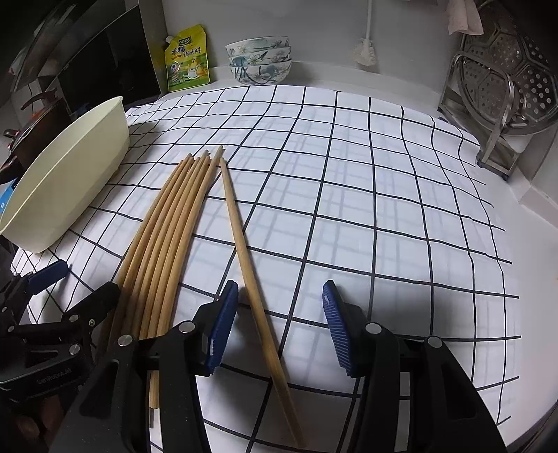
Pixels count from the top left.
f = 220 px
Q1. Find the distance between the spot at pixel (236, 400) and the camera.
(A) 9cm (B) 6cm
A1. (A)

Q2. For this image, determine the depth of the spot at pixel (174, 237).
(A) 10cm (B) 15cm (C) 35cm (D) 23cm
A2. (B)

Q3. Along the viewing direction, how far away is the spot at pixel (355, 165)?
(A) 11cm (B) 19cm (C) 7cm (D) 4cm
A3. (B)

